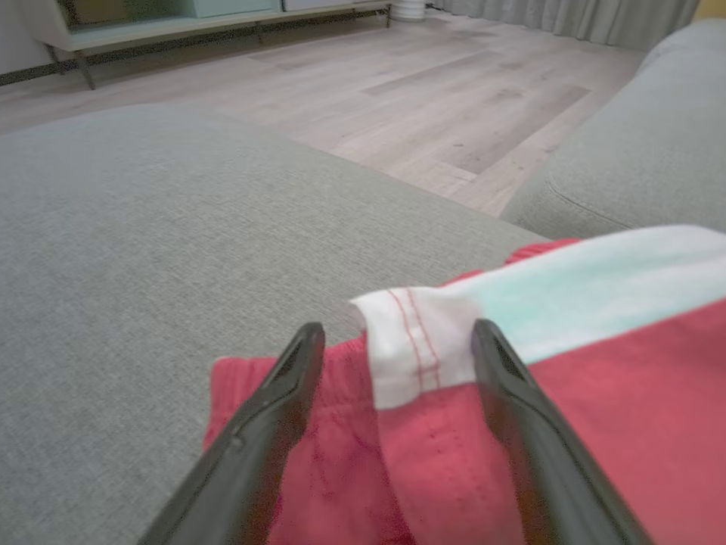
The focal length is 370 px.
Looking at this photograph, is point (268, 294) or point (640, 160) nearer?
point (268, 294)

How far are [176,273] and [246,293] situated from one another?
4.1 centimetres

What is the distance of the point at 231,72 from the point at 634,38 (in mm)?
2695

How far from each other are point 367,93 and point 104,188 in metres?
1.50

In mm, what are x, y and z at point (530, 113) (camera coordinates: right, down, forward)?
(661, -625, 1468)

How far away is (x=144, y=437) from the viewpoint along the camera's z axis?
13.0 cm

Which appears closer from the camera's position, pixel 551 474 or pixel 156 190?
pixel 551 474

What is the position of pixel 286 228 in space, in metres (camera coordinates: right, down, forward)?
(-0.045, -0.026, 0.230)

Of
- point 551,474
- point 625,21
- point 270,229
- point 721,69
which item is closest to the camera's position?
point 551,474

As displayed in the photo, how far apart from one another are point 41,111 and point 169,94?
0.43 metres

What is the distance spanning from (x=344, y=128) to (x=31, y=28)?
51.55 inches

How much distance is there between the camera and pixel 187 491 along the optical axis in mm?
62

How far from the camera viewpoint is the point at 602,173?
14.60 inches

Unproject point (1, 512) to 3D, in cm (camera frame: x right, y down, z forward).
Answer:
(-11.3, 7.5, 11.3)

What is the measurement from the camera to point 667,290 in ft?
0.33

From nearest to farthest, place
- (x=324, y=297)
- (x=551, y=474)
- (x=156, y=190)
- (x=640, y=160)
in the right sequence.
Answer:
(x=551, y=474)
(x=324, y=297)
(x=156, y=190)
(x=640, y=160)

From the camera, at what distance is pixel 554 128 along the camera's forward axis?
1366 mm

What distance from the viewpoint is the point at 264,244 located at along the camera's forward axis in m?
0.22

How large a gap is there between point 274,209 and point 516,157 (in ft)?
3.67

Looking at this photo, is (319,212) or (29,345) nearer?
(29,345)

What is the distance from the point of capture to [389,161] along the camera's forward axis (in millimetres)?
1131

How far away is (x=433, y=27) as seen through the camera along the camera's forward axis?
2.69 meters

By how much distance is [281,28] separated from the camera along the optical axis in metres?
2.44
